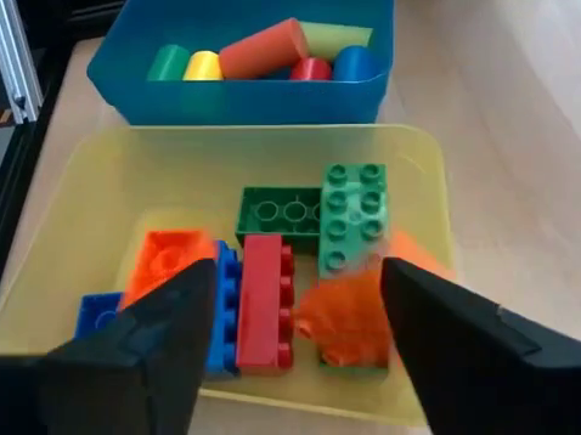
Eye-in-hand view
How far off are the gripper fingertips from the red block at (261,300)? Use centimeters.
7.5 cm.
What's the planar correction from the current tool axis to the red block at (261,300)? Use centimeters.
1.1 cm to the left, then 4.4 cm down.
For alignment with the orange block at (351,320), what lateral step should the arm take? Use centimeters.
2.7 cm to the right.
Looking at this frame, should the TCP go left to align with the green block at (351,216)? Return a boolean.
False
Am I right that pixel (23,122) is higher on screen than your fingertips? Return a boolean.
True.
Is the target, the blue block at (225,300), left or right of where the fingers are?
Left.
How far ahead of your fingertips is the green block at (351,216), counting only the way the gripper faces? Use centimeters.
7.8 cm.
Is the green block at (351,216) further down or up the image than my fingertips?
Up.
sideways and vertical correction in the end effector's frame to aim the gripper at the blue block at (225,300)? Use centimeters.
2.8 cm to the left, then 4.7 cm down.
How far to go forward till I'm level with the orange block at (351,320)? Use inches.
1.8 in.
